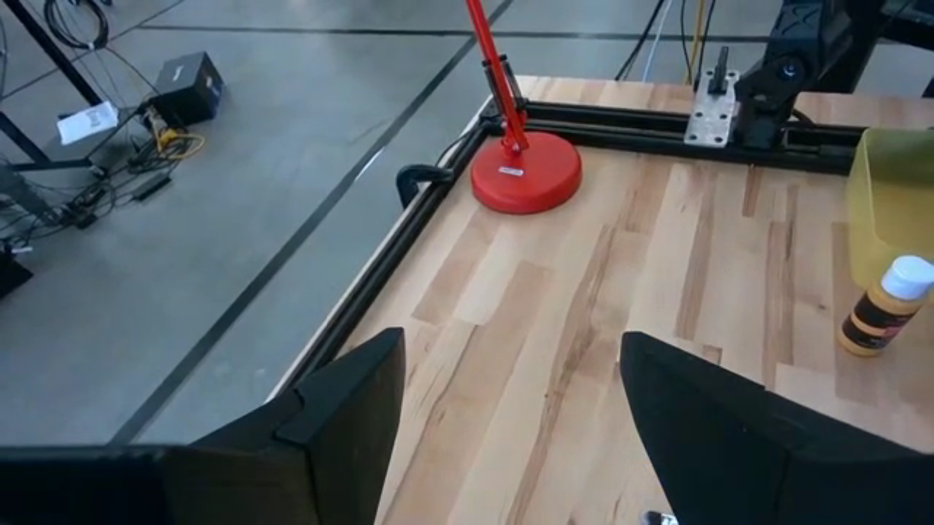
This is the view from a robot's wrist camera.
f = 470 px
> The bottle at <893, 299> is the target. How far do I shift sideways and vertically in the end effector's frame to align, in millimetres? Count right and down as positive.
312, 90
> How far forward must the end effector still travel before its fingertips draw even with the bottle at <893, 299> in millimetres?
232
